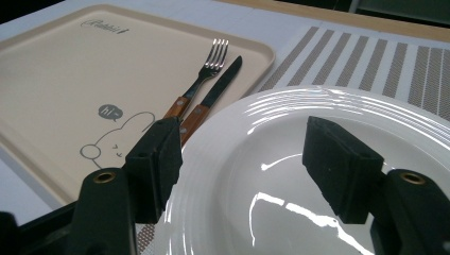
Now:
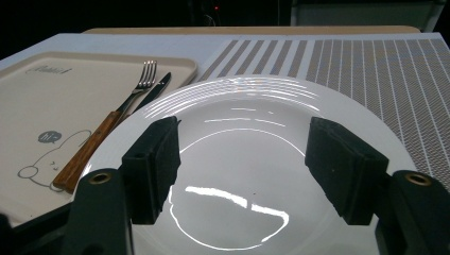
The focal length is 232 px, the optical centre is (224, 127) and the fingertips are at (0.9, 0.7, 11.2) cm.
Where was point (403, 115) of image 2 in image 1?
out of view
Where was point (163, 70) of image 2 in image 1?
[233, 52]
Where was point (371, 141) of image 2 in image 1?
out of view
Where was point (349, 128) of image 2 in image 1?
out of view
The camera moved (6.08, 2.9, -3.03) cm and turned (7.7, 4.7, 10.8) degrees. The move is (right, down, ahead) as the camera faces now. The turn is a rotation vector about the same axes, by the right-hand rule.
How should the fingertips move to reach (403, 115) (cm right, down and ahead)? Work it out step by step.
In image 1: out of view, so can't triangulate
Depth ≈ 21.4 cm
Right of the camera ≈ 16.8 cm
Down from the camera ≈ -1.1 cm
Offset = (right, down, depth) - fingertips = (16.8, -1.1, 21.4) - (0.9, 0.7, 11.2) = (15.9, -1.8, 10.2) cm
Would closing now pinch that exact spot? no
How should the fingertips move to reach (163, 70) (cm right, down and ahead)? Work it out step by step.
In image 1: (233, 52)
Lens distortion: small
Corrected for the turn = (233, 52) rotated by (-7.7, -4.7, -10.8) degrees = (203, 86)
Parallax in x = 203 - 163 = 40 px
Pixels from centre = 203 - 224 = -21 px
Depth = (focal length × move right - pixels from centre × move ahead) / parallax = (232 × 6.08 - (-21) × (-3.03)) / 40 = (1410.56 - 63.63) / 40 = 1346.93 / 40 = 33.7 cm
Right of the camera = (x - centre x) × depth / focal length = (163 - 224) × 33.7 / 232 = -8.9 cm
Down from the camera = (y - centre y) × depth / focal length = (70 - 127) × 33.7 / 232 = -8.3 cm
Offset = (right, down, depth) - fingertips = (-8.9, -8.3, 33.7) - (0.9, 0.7, 11.2) = (-9.8, -9.0, 22.5) cm
Would closing now pinch that exact spot? no
